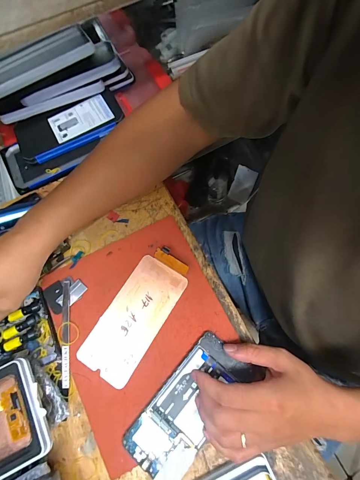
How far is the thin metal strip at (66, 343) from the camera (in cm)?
34.8
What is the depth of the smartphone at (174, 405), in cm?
31.7
